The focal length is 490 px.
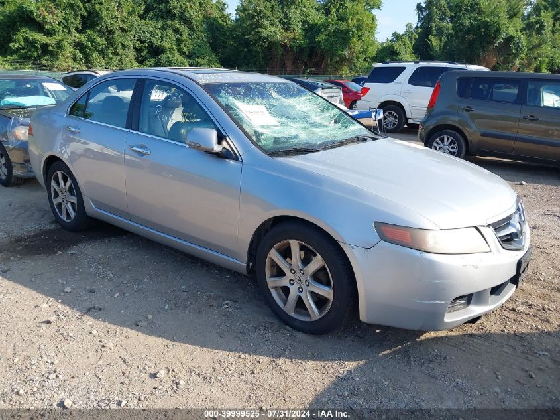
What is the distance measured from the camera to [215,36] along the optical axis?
123 feet

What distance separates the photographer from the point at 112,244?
4.83 m

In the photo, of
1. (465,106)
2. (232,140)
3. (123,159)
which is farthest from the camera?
(465,106)

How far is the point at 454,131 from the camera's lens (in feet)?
29.2

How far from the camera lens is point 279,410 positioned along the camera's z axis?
8.68 ft

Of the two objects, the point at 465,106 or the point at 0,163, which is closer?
the point at 0,163

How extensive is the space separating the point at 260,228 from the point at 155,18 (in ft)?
113

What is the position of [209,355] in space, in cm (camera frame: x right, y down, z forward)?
(-45, 92, 310)

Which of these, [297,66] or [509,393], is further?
[297,66]

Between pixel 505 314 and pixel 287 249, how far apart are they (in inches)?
66.5

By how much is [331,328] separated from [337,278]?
0.38 metres

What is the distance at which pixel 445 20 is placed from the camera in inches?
1964

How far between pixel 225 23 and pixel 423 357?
38472 millimetres

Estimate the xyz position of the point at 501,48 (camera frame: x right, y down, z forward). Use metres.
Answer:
(16.62, -12.14, 36.69)

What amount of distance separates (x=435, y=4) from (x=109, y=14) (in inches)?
1358

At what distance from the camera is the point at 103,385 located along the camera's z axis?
2.82 metres

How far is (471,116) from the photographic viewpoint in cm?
862

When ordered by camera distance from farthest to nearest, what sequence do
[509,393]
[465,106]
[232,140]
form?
[465,106]
[232,140]
[509,393]

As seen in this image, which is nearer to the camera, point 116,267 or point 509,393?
point 509,393

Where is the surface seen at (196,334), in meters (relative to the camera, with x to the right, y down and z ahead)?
(-0.57, 0.85, 3.32)

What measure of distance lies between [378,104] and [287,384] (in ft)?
37.2

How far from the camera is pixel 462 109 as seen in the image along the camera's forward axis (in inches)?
343

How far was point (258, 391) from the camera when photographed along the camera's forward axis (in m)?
2.79
